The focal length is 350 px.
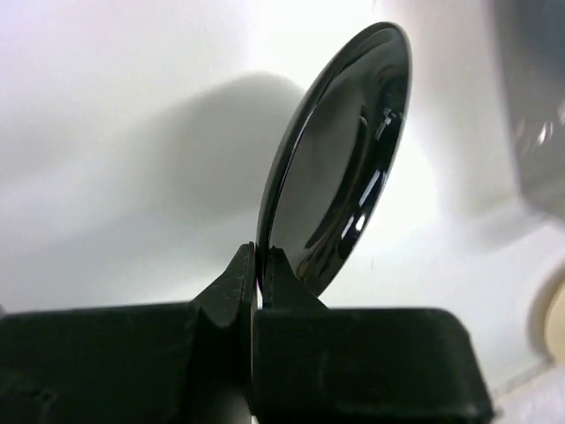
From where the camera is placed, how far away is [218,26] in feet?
0.83

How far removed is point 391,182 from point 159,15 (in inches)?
9.09

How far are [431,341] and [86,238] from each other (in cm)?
29.0

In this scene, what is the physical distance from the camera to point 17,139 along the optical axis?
240 millimetres

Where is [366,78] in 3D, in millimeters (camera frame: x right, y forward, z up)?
(38, 162, 63)

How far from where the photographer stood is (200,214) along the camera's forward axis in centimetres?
28.4

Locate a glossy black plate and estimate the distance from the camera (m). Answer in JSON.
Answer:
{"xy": [340, 168], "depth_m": 0.180}

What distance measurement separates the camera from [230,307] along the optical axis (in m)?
0.08

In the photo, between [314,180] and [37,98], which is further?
[37,98]

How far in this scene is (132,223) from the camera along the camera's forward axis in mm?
273

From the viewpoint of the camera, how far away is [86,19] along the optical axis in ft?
0.76

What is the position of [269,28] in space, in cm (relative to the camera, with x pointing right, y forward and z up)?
(-1.2, 26.1, 14.0)

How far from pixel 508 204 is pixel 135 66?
1.221 ft

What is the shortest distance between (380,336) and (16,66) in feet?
0.96

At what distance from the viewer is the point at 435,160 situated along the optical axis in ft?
1.07

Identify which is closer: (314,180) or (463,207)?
(314,180)

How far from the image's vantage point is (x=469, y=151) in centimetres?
33.2
